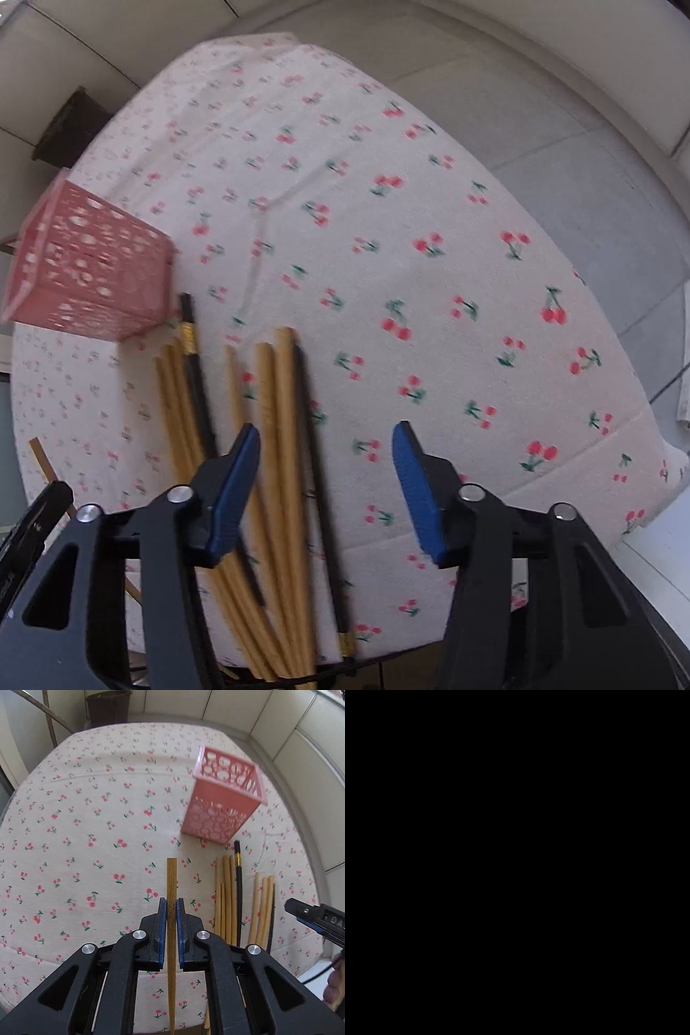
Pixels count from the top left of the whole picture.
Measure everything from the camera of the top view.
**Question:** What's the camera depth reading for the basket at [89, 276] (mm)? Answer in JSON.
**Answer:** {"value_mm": 134}

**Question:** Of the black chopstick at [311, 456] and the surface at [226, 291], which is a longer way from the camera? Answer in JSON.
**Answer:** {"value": "surface at [226, 291]"}

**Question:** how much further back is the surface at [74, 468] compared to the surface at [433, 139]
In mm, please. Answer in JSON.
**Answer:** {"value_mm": 57}

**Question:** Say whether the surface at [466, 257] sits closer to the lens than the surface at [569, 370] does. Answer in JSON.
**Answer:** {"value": false}

